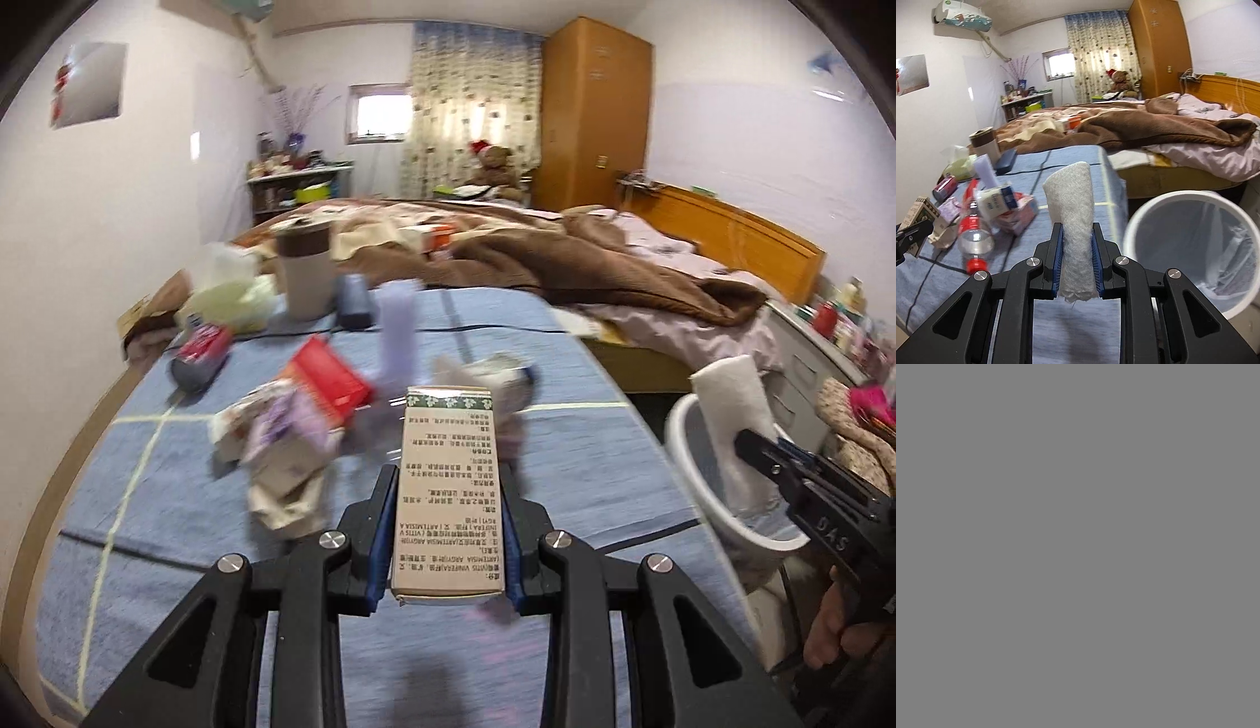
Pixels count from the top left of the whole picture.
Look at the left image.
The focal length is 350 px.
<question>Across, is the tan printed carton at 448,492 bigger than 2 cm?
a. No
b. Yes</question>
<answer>b. Yes</answer>
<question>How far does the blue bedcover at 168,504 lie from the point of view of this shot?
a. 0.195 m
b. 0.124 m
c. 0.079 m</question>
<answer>a. 0.195 m</answer>
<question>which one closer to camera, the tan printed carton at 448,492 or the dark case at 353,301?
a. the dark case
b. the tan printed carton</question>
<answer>b. the tan printed carton</answer>
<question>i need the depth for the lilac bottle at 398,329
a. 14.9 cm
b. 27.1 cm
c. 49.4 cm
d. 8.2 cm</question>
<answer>b. 27.1 cm</answer>
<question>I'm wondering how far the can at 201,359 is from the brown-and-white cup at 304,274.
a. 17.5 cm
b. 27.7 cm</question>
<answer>a. 17.5 cm</answer>
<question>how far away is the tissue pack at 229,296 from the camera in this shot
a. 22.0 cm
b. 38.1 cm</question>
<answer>b. 38.1 cm</answer>
